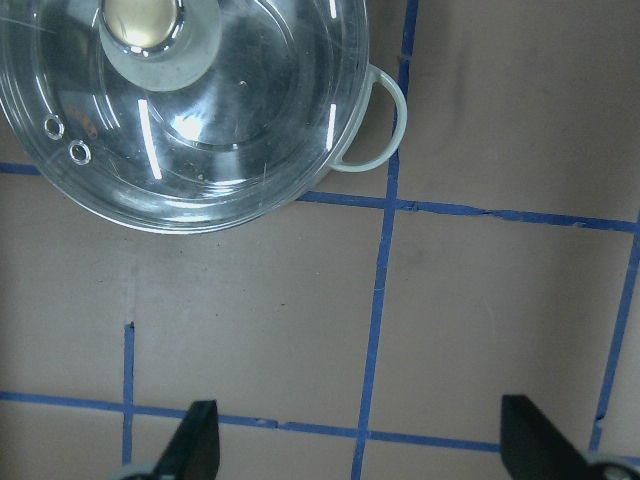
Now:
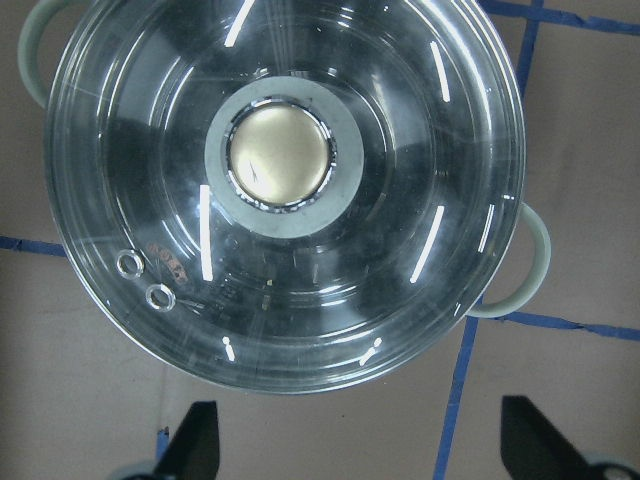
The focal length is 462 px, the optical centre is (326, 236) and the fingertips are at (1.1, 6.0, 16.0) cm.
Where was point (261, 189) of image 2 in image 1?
[129, 36]
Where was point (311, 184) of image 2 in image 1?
[167, 30]
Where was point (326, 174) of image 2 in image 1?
[178, 21]
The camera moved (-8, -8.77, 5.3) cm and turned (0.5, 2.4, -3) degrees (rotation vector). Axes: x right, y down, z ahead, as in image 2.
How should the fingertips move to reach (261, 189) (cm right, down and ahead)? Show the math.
Match in image 1: (129, 36)
Lens distortion: small
With the camera's turn undone = (129, 36) rotated by (-0.5, -2.4, 3) degrees = (117, 26)
Shift in y = 26 - 189 = -163 px
Pixels from centre = 26 - 236 = -210 px
Depth = (focal length × move down - pixels from centre × move ahead) / shift = (462 × (-8.77) - (-210) × 5.3) / (-163) = (-4051.74 - (-1113)) / (-163) = -2938.74 / (-163) = 18.0 cm
Right of the camera = (x - centre x) × depth / focal length = (261 - 326) × 18.0 / 462 = -2.5 cm
Down from the camera = (y - centre y) × depth / focal length = (189 - 236) × 18.0 / 462 = -1.8 cm
Offset = (right, down, depth) - fingertips = (-2.5, -1.8, 18.0) - (1.1, 6.0, 16.0) = (-3.6, -7.8, 2.0) cm
If I closed now, would that point be between the fingertips? no
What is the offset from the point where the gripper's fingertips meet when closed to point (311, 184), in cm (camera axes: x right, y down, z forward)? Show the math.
Match in image 1: (167, 30)
Lens distortion: small
With the camera's turn undone = (167, 30) rotated by (-0.5, -2.4, 3) degrees = (157, 23)
Shift in y = 23 - 184 = -161 px
Pixels from centre = 23 - 236 = -213 px
Depth = (focal length × move down - pixels from centre × move ahead) / shift = (462 × (-8.77) - (-213) × 5.3) / (-161) = (-4051.74 - (-1128.9)) / (-161) = -2922.84 / (-161) = 18.2 cm
Right of the camera = (x - centre x) × depth / focal length = (311 - 326) × 18.2 / 462 = -0.6 cm
Down from the camera = (y - centre y) × depth / focal length = (184 - 236) × 18.2 / 462 = -2.0 cm
Offset = (right, down, depth) - fingertips = (-0.6, -2.0, 18.2) - (1.1, 6.0, 16.0) = (-1.7, -8.0, 2.2) cm
If I closed now, would that point be between the fingertips? no
